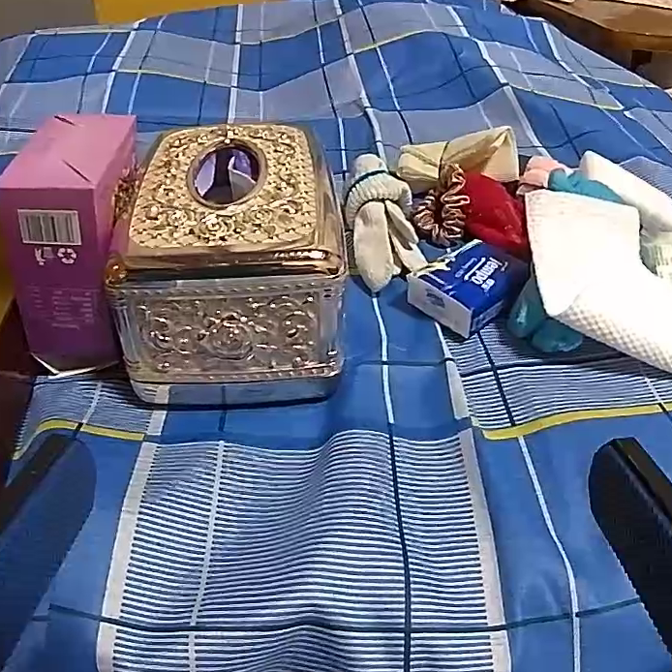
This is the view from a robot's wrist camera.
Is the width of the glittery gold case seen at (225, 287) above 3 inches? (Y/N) Y
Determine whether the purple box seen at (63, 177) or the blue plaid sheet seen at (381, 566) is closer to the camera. the blue plaid sheet
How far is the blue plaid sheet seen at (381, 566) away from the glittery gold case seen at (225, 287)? 5.8 inches
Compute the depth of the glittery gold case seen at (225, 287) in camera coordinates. 10.9 inches
